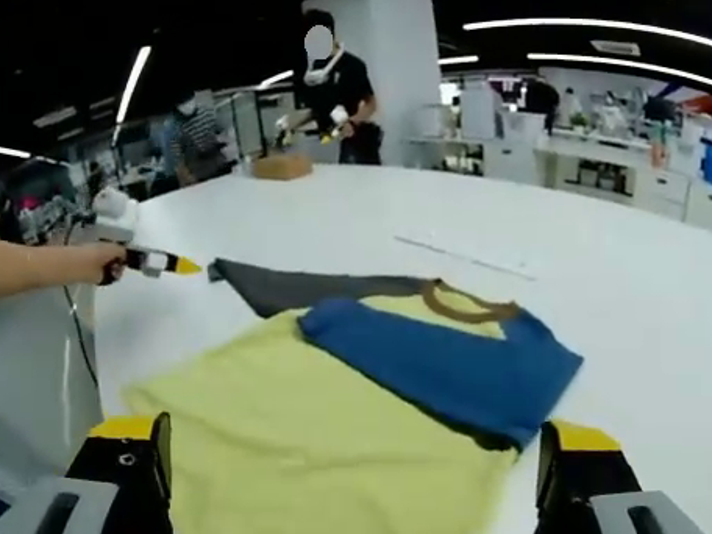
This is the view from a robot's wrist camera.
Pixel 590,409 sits 23 centimeters from the camera.
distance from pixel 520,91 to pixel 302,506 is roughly 524 centimeters
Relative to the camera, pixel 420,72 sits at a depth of 292 centimeters.
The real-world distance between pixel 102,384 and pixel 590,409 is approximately 56 centimeters.
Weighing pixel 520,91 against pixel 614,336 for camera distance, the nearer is pixel 614,336.
